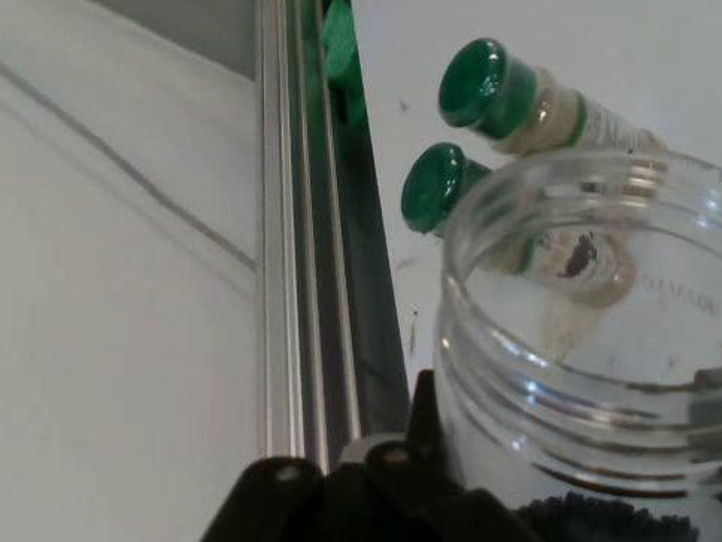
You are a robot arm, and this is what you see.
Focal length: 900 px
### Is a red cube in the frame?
no

